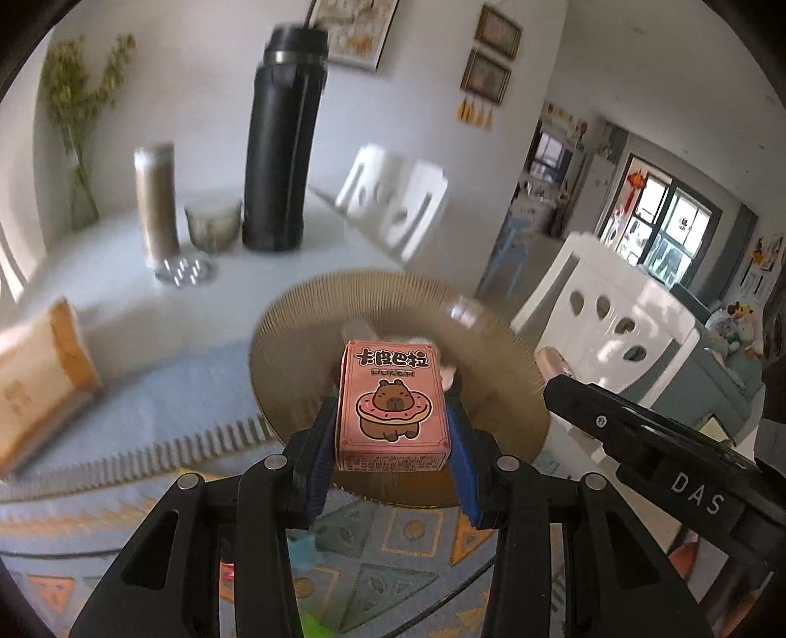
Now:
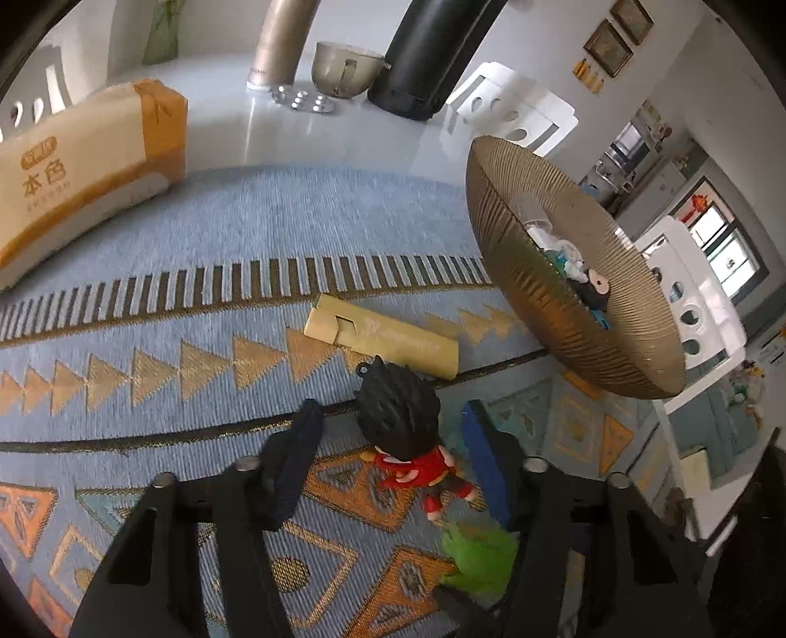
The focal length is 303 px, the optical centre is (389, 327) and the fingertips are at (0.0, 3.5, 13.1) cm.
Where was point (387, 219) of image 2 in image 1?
[231, 390]
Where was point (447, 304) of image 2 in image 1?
[268, 453]
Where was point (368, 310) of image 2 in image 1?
[205, 474]
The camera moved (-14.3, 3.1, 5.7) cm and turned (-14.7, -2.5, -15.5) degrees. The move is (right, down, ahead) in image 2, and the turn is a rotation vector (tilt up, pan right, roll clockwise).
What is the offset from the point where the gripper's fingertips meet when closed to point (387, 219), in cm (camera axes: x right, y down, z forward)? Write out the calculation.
In image 1: (231, 390)
Lens distortion: too large to triangulate
Estimated depth ≈ 21.4 cm
Right of the camera ≈ -0.2 cm
Down from the camera ≈ -8.0 cm
Offset = (right, down, depth) − fingertips = (-0.2, -8.0, 21.4) − (0.0, 3.5, 13.1) = (-0.2, -11.5, 8.3) cm
Between the fingers? no
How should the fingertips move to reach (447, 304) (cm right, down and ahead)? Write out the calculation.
In image 1: (268, 453)
Lens distortion: too large to triangulate
Estimated depth ≈ 18.9 cm
Right of the camera = (x − centre x) × depth / focal length = (447 − 389) × 18.9 / 303 = 3.6 cm
Down from the camera = (y − centre y) × depth / focal length = (304 − 327) × 18.9 / 303 = -1.4 cm
Offset = (right, down, depth) − fingertips = (3.6, -1.4, 18.9) − (0.0, 3.5, 13.1) = (3.6, -4.9, 5.8) cm
Between the fingers? no
